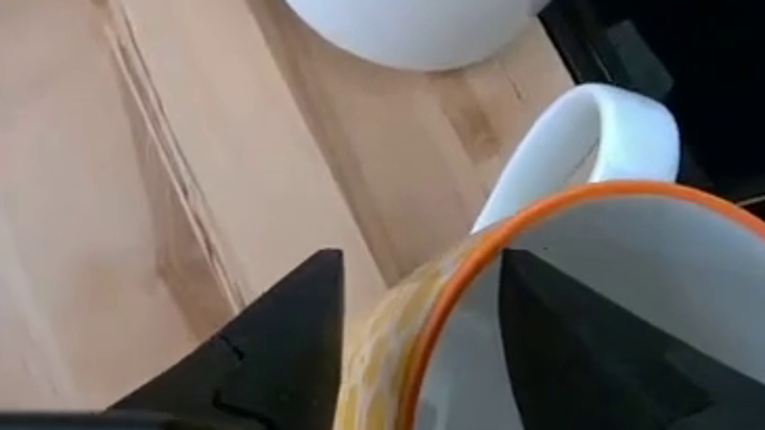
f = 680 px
Moving sideways, through which edge could the handle at [575, 139] leave the frame only after the longer trip: left or right? Answer in JSON.
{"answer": "left"}
Turn the image upside down: which of the handle at [575, 139] or the yellow-patterned white mug at [726, 280] would now appear higher? Answer in JSON.
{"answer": "the yellow-patterned white mug"}
Nudging the yellow-patterned white mug at [726, 280] sideways with fingers on its left side in the camera's view: toward the gripper or away from the gripper? Answer in JSON.
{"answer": "away from the gripper"}
Were this image turned on its side counterclockwise, would the handle at [575, 139] be shown above or below the yellow-patterned white mug at [726, 280]? Answer in JSON.
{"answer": "below"}
